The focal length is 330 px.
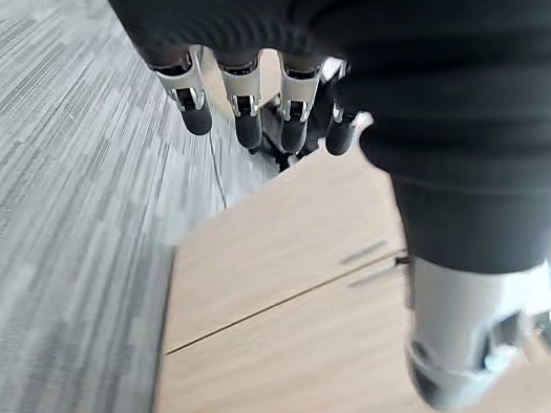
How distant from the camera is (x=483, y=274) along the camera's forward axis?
0.169 feet

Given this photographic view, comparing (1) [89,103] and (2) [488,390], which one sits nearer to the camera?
(2) [488,390]

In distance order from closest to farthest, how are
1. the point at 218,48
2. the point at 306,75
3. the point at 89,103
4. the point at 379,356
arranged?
the point at 218,48 < the point at 306,75 < the point at 379,356 < the point at 89,103

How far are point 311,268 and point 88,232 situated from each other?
0.673m

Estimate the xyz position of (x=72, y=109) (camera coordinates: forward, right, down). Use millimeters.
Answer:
(1171, -709, -338)

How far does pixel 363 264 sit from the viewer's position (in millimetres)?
629

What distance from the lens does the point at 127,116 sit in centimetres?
141.5

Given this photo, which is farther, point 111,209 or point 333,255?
point 111,209

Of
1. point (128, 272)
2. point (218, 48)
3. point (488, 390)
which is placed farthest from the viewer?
point (128, 272)

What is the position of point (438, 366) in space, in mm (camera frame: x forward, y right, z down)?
(65, 32, 32)

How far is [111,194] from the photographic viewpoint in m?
1.112

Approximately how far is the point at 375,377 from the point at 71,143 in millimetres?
1110

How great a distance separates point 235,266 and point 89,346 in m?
0.401

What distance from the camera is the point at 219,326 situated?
76.9 cm

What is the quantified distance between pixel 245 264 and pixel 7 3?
1252 millimetres

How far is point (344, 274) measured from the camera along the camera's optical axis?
64.3 cm

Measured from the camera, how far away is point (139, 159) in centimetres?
132.7

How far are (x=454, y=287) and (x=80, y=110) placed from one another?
4.585 ft

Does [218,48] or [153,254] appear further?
[153,254]

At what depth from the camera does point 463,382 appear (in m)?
0.064

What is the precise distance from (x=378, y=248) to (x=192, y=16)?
60.9 cm

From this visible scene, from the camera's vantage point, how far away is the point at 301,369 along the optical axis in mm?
586

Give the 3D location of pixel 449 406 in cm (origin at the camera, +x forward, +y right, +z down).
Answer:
(7.0, 3.8, 4.3)
